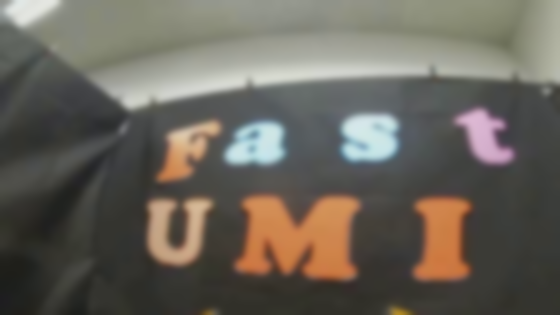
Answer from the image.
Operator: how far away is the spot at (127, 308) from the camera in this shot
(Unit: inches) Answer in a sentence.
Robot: By my estimate, the spot at (127, 308) is 37.2 in from the camera.
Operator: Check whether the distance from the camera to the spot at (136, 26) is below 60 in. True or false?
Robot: false
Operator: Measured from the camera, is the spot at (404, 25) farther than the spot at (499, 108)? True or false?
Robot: true
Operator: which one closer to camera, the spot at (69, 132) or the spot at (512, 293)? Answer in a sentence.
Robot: Between the spot at (69, 132) and the spot at (512, 293), the one that comes first in depth is the spot at (512, 293).
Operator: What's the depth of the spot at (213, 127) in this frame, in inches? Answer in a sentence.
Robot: The spot at (213, 127) sits 48.1 in from the camera.
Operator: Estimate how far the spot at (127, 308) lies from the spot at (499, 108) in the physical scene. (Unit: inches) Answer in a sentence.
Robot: In the real scene, the spot at (499, 108) and the spot at (127, 308) are separated by 65.6 in, point to point.
